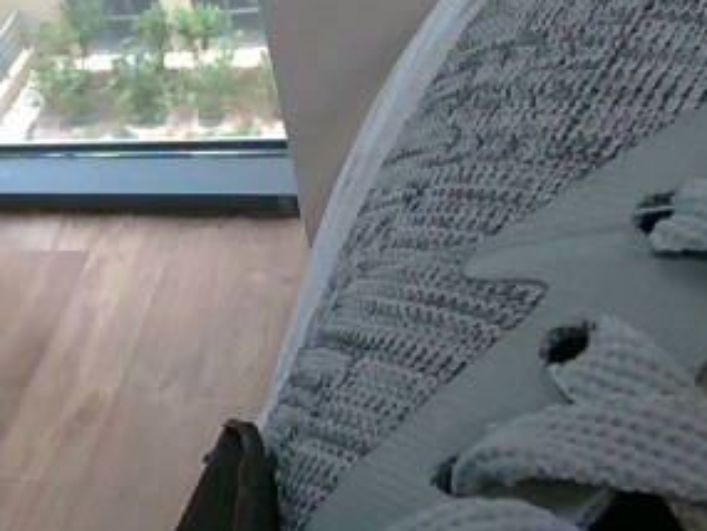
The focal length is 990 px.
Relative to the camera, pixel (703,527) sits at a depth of 7.3 centimetres.
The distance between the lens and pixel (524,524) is 6.8 centimetres.
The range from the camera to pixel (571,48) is 10.9 centimetres.
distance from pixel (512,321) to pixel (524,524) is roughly 2.2 centimetres
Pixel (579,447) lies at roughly 7.2 centimetres from the camera.
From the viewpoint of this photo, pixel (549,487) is 7.3 centimetres away.
